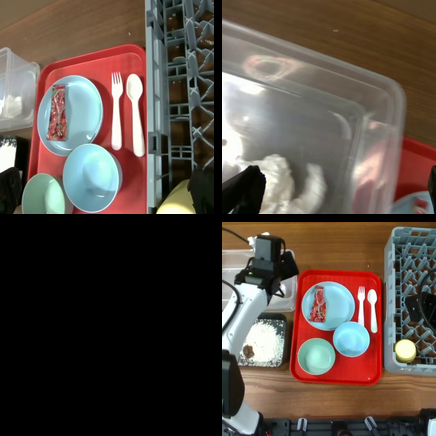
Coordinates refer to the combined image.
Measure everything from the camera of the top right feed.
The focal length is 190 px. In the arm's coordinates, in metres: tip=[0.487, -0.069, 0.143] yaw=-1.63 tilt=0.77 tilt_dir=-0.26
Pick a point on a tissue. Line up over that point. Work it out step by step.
Tissue: pixel (278, 178)
Where the gripper would land: (323, 170)
Gap right in the image ≈ -0.046 m
Gap up in the image ≈ -0.007 m
Image right, in the arm's axes = (cos(yaw), sin(yaw)) = (cos(-1.63), sin(-1.63)) = (-0.059, -0.998)
Image up, in the arm's axes = (-sin(yaw), cos(yaw)) = (0.998, -0.059)
Move = gap right × image right + gap up × image up = -0.046 × (-0.059, -0.998) + (-0.007) × (0.998, -0.059) = (-0.004, 0.046) m
Goal = tip + move = (0.487, -0.069) + (-0.004, 0.046) = (0.483, -0.023) m
Length of the move = √((-0.004)² + 0.046²) = 0.046 m
Already lined up (within 0.02 m)? 0.046 ≥ 0.02, so no
